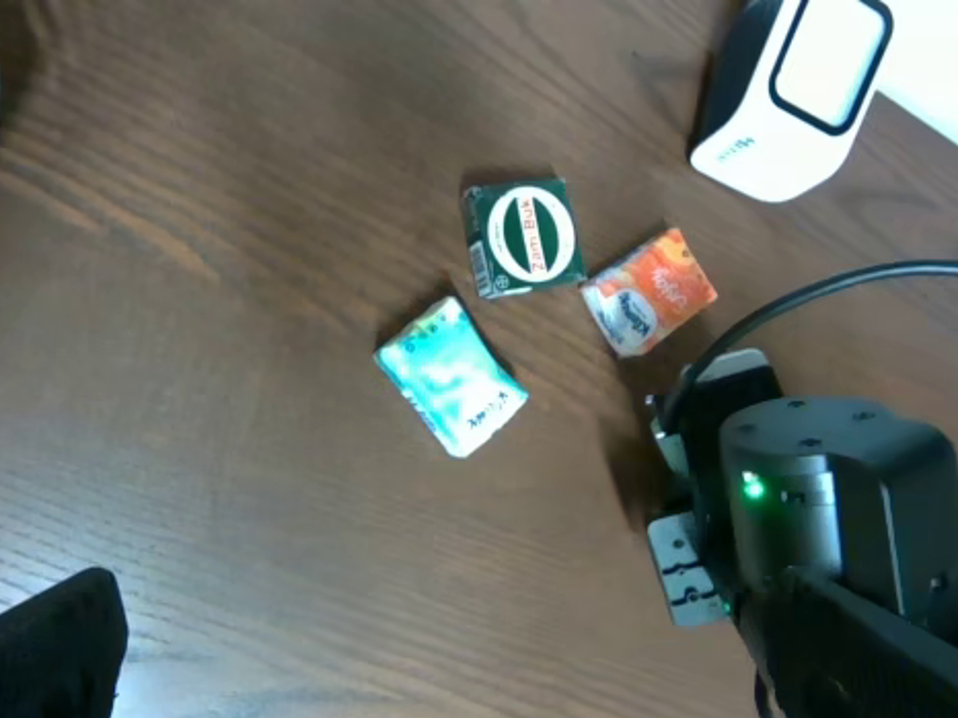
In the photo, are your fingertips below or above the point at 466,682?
Above
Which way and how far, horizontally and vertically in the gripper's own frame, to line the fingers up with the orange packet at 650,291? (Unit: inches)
Right by 5.2 in; down by 2.6 in
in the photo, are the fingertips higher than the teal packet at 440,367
No
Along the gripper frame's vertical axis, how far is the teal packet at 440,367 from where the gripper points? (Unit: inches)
Down by 3.3 in
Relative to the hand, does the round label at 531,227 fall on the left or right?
Right
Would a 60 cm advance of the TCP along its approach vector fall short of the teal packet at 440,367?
No
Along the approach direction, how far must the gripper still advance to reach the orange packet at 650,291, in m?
0.324 m
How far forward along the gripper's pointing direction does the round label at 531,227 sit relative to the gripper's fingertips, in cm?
32.0 cm
